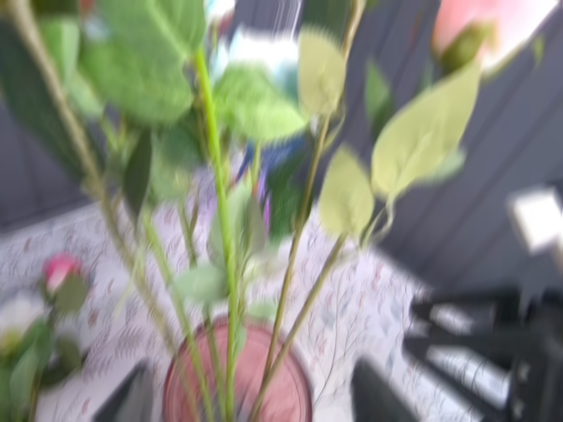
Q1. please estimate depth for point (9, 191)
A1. 45.8cm

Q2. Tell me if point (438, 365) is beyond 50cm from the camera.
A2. no

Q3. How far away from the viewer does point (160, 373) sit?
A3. 39.4cm

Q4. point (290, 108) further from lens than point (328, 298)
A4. no

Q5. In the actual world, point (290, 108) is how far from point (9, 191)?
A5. 54.2cm

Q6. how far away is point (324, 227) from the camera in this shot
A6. 14.1cm

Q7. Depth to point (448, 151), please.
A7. 12.1cm

